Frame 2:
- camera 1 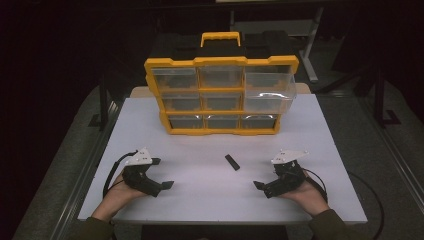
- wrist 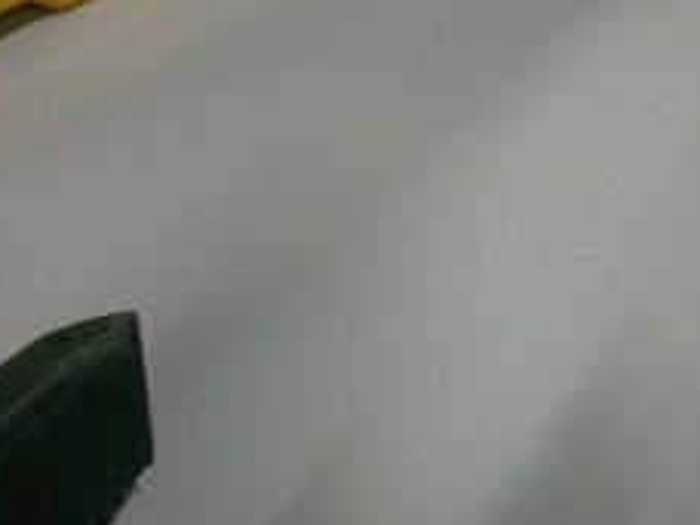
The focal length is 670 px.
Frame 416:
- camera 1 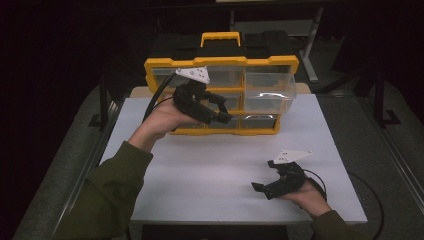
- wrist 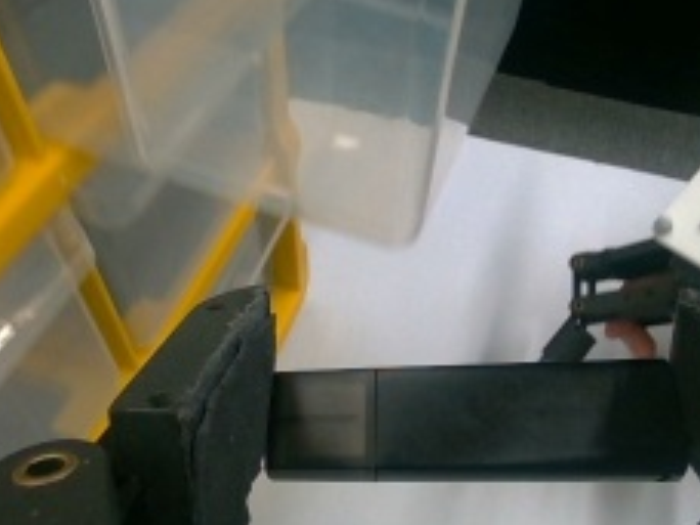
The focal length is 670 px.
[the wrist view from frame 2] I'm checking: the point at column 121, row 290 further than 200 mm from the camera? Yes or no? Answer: no
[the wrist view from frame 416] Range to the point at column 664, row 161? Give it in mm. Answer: approx. 1272 mm
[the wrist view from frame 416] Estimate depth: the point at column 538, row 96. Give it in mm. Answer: approx. 1386 mm
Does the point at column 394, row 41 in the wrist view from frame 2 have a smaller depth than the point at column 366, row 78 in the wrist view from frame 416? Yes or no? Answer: no
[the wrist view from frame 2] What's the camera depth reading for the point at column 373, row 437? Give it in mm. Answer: approx. 140 mm
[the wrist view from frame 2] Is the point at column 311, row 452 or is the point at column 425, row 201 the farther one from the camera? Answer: the point at column 425, row 201
